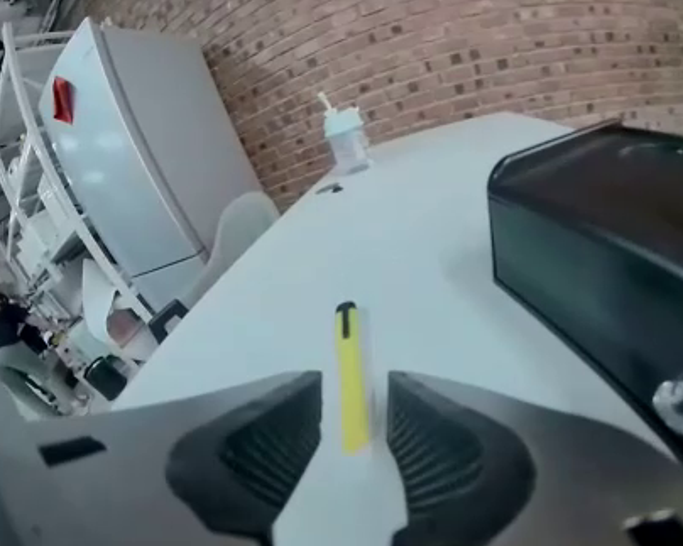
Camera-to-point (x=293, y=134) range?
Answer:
103.9 centimeters.
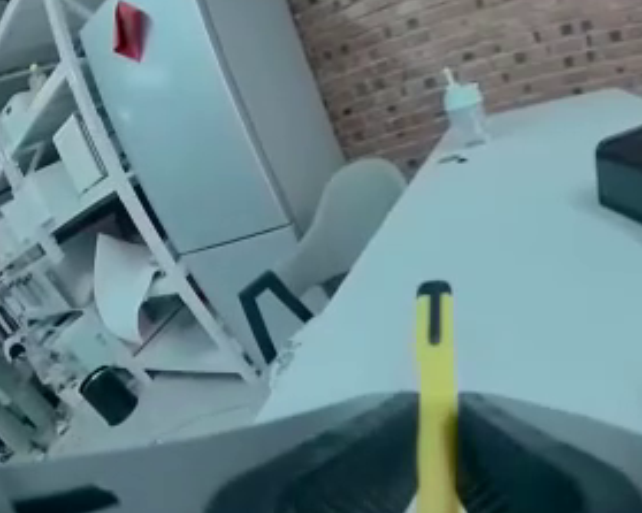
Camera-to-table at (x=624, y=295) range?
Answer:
20.9 centimeters.
